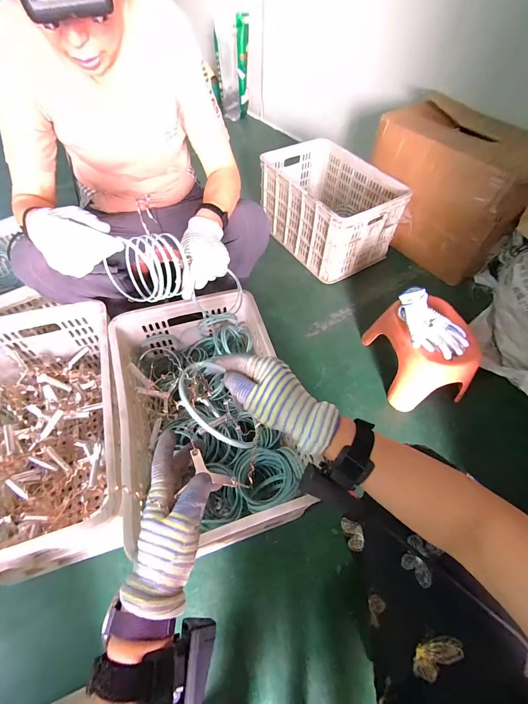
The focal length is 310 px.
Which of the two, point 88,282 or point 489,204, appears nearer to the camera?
point 88,282

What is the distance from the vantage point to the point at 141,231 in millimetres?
899

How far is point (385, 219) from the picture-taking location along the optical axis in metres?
1.158

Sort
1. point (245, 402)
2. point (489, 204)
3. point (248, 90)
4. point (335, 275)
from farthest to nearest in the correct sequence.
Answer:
point (248, 90) > point (335, 275) > point (489, 204) > point (245, 402)

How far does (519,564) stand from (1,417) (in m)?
1.053

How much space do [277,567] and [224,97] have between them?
265.5 cm

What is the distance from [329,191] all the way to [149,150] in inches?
38.45

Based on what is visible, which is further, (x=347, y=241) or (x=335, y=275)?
(x=335, y=275)

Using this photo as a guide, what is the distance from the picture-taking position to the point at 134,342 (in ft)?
2.754

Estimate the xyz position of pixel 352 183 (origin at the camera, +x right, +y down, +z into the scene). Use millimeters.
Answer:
(390, -740, 1356)

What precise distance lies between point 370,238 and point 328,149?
52.6cm

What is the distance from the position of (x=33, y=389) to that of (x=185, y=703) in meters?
0.771

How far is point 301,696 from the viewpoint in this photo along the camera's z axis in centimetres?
58.8

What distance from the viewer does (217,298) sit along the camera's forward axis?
81.7 centimetres

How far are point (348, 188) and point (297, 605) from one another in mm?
1498

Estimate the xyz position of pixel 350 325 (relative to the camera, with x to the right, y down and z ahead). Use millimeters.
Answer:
(300, -93, 1070)

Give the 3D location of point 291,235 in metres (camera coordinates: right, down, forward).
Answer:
(0.119, -0.511, 1.351)

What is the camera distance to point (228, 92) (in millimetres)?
2085

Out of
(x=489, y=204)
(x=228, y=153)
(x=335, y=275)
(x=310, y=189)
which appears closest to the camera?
(x=228, y=153)

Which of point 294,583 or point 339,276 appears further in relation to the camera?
point 339,276

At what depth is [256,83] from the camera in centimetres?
205.2

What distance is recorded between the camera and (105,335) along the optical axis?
73.2cm

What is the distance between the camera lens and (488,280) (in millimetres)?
1224
